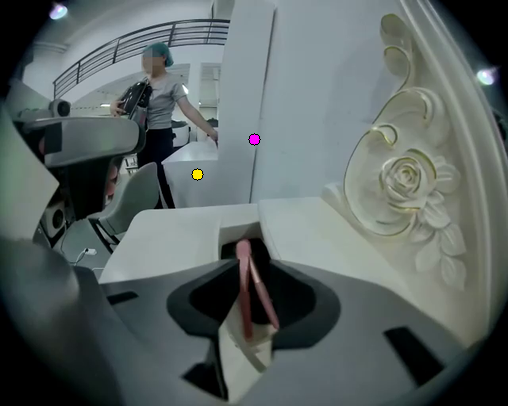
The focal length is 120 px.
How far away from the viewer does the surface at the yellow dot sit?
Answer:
71.2 centimeters.
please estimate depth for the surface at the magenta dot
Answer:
71.4 centimeters.
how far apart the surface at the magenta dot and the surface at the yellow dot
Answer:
42.0 centimeters.
